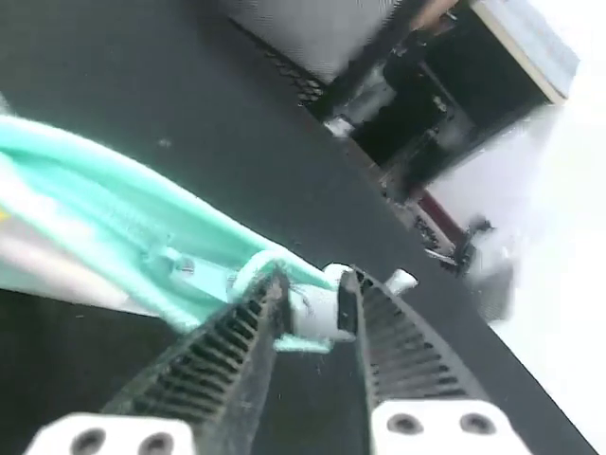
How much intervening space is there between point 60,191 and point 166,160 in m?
0.224

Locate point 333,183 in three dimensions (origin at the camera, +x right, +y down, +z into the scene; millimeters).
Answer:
(35, -37, 418)

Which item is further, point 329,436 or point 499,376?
point 499,376

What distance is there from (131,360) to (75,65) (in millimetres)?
216

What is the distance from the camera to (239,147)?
1.217 ft

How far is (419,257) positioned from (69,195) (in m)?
0.383

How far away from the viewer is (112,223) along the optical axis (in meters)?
0.115

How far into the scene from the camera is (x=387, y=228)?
1.421 ft

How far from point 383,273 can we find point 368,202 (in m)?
0.076

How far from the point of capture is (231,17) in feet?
1.447

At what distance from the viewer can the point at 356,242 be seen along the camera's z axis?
40.0 centimetres

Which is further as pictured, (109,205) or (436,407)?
(109,205)

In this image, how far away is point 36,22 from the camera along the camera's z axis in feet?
1.032

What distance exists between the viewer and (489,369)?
42.6 cm

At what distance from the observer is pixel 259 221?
1.145ft

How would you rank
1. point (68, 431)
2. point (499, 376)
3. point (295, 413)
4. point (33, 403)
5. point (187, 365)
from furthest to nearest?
point (499, 376) → point (295, 413) → point (33, 403) → point (187, 365) → point (68, 431)

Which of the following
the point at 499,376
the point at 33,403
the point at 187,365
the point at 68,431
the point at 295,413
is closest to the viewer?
the point at 68,431

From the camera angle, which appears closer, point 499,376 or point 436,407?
point 436,407

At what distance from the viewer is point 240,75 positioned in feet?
1.346

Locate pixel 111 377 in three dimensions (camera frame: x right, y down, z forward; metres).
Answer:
(-0.106, 0.089, 0.245)

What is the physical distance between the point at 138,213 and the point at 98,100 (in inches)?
9.35

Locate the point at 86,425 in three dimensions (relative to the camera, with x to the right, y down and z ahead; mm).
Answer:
(-37, 36, 76)

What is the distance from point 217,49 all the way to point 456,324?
1.163 feet
